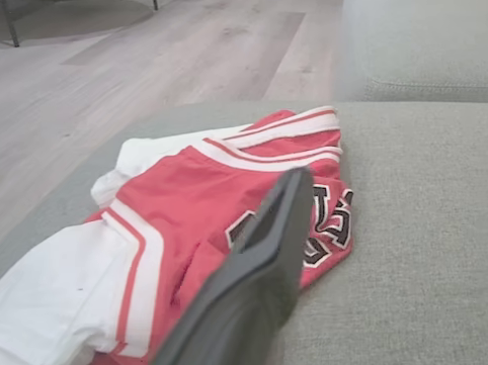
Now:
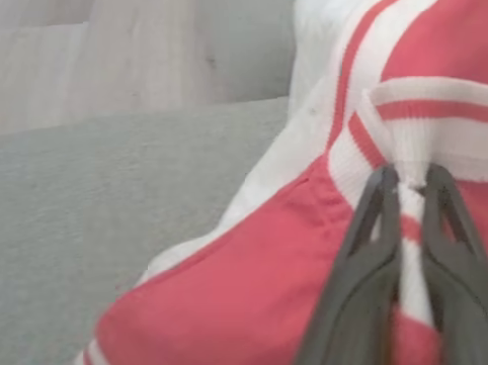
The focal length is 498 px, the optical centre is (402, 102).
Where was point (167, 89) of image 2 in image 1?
hidden
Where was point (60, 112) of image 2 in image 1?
hidden
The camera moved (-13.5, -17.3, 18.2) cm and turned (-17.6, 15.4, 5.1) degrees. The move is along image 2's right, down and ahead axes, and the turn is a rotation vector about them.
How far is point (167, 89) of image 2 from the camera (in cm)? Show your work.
Same point in image 1: hidden, so can't triangulate
Estimated depth ≈ 89.0 cm
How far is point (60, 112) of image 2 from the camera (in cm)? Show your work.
Same point in image 1: hidden, so can't triangulate
Estimated depth ≈ 80.8 cm
